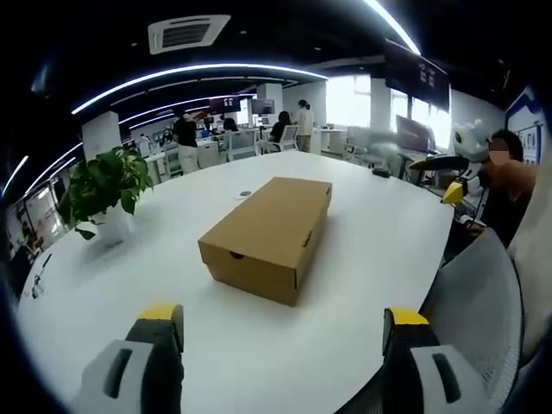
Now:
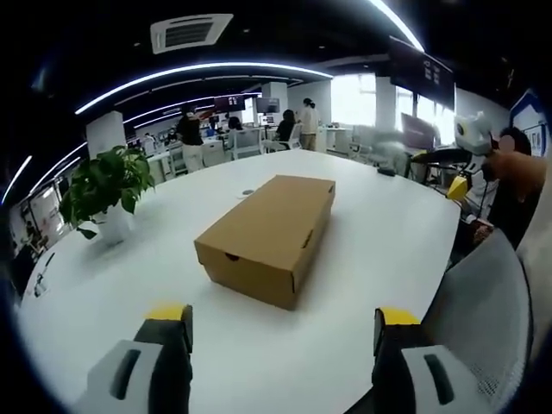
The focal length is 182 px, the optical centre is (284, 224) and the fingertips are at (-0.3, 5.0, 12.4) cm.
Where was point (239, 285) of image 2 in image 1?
[242, 283]
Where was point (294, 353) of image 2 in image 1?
[297, 347]
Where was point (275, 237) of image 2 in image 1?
[277, 237]
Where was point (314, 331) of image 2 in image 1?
[315, 326]
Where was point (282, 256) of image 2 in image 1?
[285, 255]
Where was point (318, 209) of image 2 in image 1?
[317, 210]
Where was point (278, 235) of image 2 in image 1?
[279, 235]
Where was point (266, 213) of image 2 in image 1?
[267, 214]
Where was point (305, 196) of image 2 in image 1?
[304, 197]
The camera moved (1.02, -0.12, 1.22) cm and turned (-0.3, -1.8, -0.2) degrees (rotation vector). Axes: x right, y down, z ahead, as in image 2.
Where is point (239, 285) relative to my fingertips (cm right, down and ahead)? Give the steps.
In image 1: (242, 283)
Lens distortion: small
Without the rotation = (242, 283) rotated by (0.3, 1.8, 0.2) degrees = (248, 281)
Parallax in x = 248 - 239 = 9 px, too small to triangulate
Depth ~ 25.6 cm
Right of the camera ~ -6.7 cm
Down from the camera ~ 9.1 cm
From the fingertips = (right, down, depth) - fingertips = (-6.7, 9.1, 25.6) - (-0.3, 5.0, 12.4) = (-6.4, 4.1, 13.2) cm
Between the fingers? no
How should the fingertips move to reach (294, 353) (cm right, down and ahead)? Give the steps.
In image 1: (297, 347)
Lens distortion: too large to triangulate
Depth ~ 18.7 cm
Right of the camera ~ 1.3 cm
Down from the camera ~ 16.2 cm
From the fingertips = (right, down, depth) - fingertips = (1.3, 16.2, 18.7) - (-0.3, 5.0, 12.4) = (1.6, 11.2, 6.3) cm
Between the fingers? no
